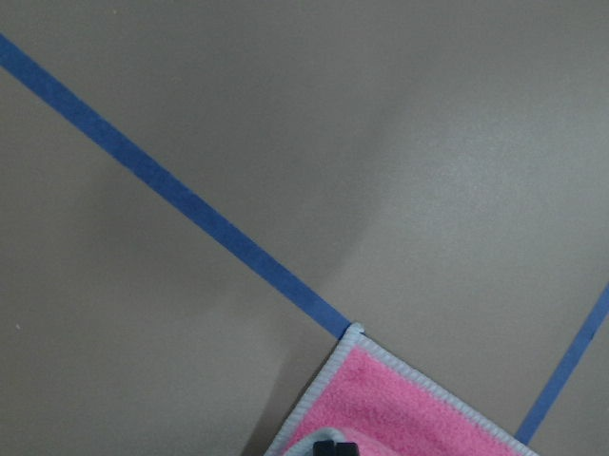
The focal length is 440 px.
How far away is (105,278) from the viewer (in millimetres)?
186

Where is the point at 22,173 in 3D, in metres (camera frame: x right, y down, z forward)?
(-0.115, -0.023, 0.179)

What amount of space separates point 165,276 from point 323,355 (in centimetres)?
8.1

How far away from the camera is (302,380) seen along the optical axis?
0.205 m

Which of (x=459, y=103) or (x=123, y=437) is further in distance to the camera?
(x=459, y=103)

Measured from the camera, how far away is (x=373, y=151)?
21.3 centimetres

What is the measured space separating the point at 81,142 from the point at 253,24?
0.300ft

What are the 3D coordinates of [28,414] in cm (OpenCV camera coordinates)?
(-11.3, 7.6, 17.9)

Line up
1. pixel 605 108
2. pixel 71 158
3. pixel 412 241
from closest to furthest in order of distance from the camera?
1. pixel 71 158
2. pixel 412 241
3. pixel 605 108

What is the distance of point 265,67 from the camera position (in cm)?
20.1

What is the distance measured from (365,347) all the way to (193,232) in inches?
3.81

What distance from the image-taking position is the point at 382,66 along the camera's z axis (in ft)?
0.701

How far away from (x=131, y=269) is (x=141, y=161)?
47 millimetres

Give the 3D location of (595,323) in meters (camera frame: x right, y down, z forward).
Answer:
(0.159, 0.051, 0.240)

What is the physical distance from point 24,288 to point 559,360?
0.261m

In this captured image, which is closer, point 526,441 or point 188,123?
point 188,123

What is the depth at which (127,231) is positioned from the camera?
0.188 m

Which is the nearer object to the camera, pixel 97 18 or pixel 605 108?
pixel 97 18

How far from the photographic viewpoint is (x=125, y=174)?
0.188 meters

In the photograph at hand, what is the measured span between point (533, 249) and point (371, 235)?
0.091 m

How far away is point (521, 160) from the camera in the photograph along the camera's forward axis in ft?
0.757

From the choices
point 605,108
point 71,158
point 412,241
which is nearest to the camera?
point 71,158

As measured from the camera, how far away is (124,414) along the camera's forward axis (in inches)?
7.37
